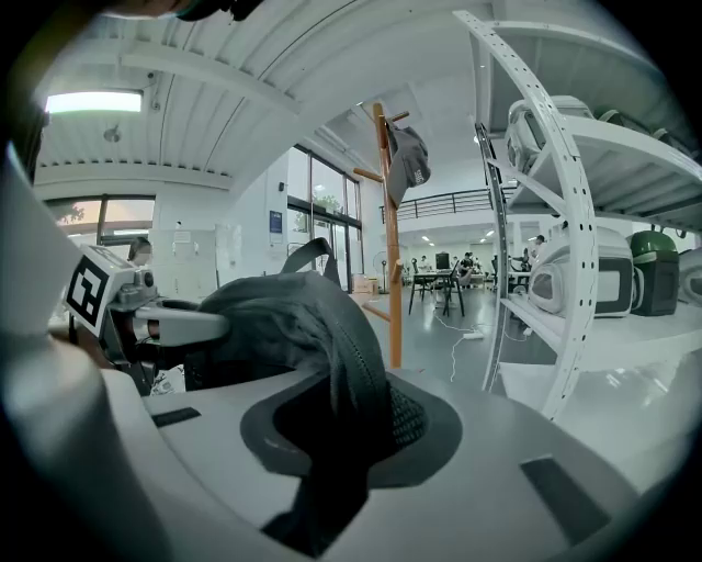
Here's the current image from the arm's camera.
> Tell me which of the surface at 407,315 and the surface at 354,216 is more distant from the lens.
That's the surface at 354,216.
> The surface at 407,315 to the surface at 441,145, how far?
It's about 5.25 meters.
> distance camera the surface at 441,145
About 3.91 meters.
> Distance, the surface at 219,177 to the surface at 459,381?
Straight line: 4.11 meters.
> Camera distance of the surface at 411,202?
I'd estimate 5.92 meters.
